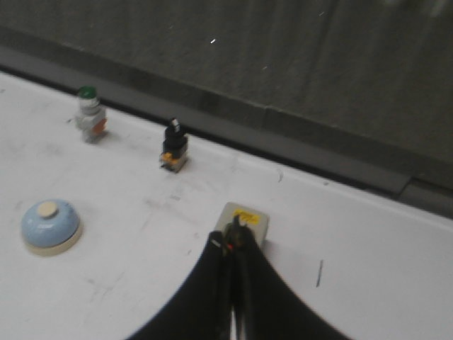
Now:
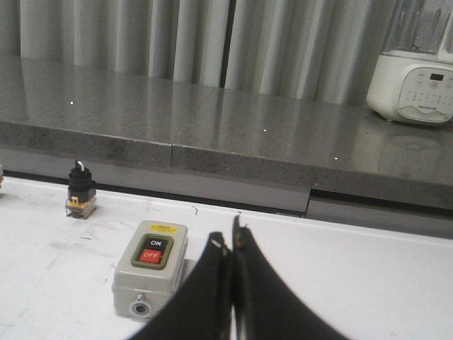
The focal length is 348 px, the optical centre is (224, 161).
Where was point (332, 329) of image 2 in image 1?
on the gripper
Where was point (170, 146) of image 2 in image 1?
[265, 108]
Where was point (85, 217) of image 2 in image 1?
[176, 171]
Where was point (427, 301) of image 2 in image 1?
out of view
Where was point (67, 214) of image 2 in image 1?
[161, 166]
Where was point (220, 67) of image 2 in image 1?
out of view
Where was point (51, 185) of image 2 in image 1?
[148, 124]
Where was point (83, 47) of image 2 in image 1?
out of view
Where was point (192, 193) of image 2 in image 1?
[280, 153]
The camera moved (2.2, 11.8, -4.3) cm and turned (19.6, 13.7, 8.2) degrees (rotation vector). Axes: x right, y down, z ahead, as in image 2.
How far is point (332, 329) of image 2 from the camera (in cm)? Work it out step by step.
Match in image 1: it moves with the camera, so can't triangulate
Depth by eye ≈ 6.4 cm
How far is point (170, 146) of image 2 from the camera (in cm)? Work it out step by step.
Match in image 1: (265, 108)
Lens distortion: small
Without the rotation = (265, 108) rotated by (-19.6, -13.7, -8.2) degrees = (181, 229)
Parallax in y = 229 - 146 = 83 px
Pixels from centre = 229 - 161 = 68 px
Depth = (focal length · move down - pixels from centre · move ahead) / parallax = (348 · 11.8 - 68 · (-4.3)) / 83 = (4106.4 - (-292.4)) / 83 = 4398.8 / 83 = 53.0 cm
